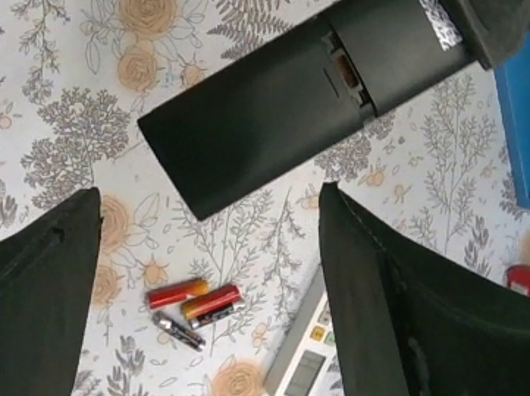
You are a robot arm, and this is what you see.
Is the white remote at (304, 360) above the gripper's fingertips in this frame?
no
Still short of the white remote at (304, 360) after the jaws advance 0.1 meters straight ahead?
no
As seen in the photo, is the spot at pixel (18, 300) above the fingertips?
no
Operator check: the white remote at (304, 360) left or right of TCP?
right
